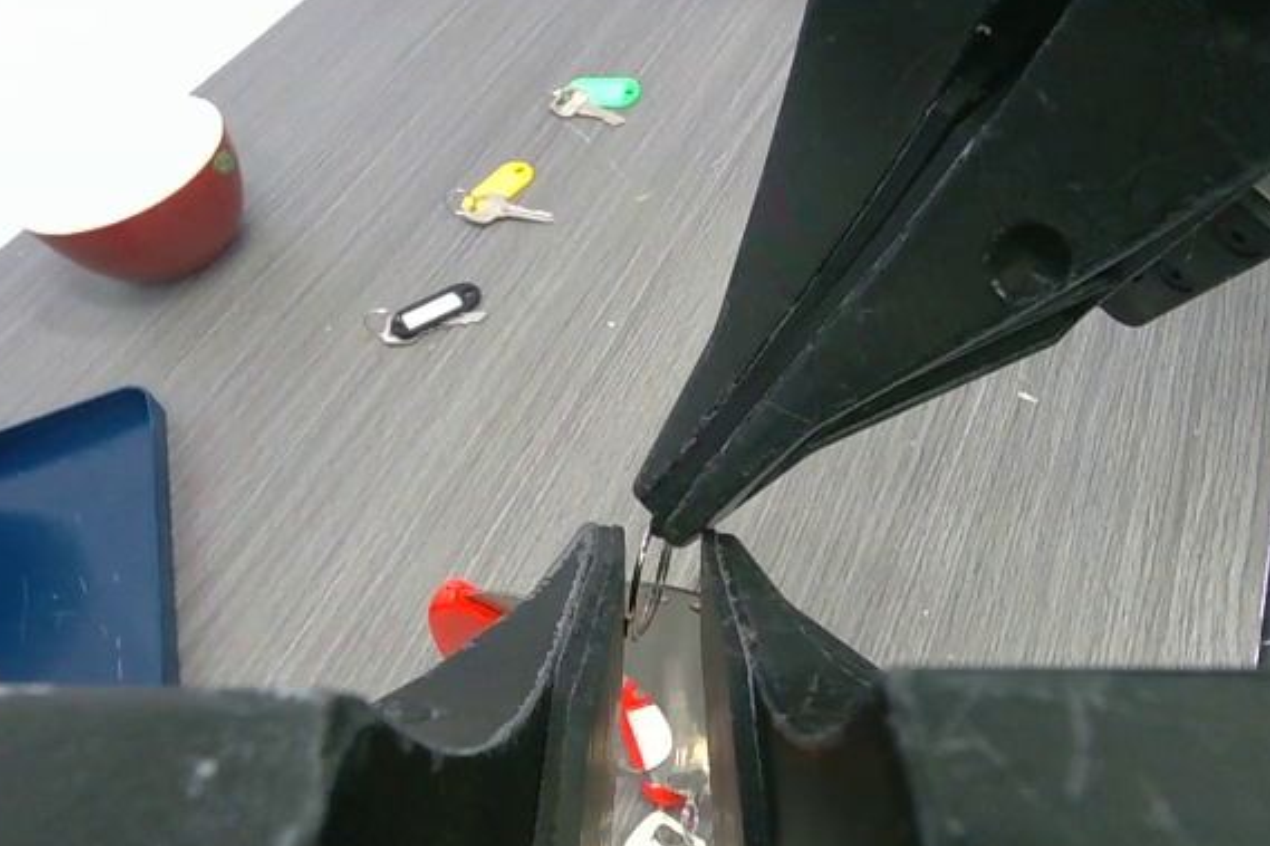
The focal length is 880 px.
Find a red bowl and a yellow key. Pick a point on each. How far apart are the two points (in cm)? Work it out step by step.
Red bowl: pixel (170, 226), depth ≈ 44.7 cm
Yellow key: pixel (512, 179), depth ≈ 50.3 cm
Difference in the image plane ≈ 17.1 cm
Depth difference = 50.3 - 44.7 = 5.6 cm
Total distance = √(difference in the image plane² + depth difference²) = √(17.1² + 5.6²) = 18.0 cm
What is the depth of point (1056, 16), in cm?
7.8
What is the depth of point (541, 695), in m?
0.08
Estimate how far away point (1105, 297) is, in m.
0.14
